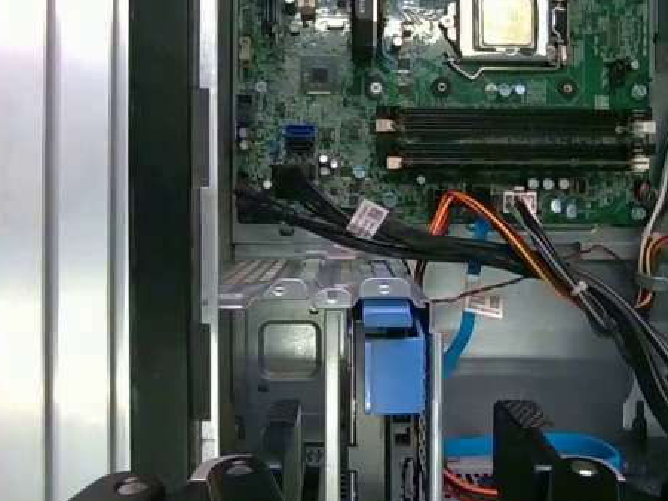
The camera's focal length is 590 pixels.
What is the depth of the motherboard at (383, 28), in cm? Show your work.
Actual size ~ 24.5 cm
Opposite edges: (239, 28), (647, 28)
Apparent size = 647 - 239 = 408 px
Distance = focal length * actual size / apparent size = 590 * 24.5 / 408 = 35.4 cm
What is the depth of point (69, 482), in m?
0.362
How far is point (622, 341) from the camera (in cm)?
28.6
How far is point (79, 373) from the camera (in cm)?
36.1
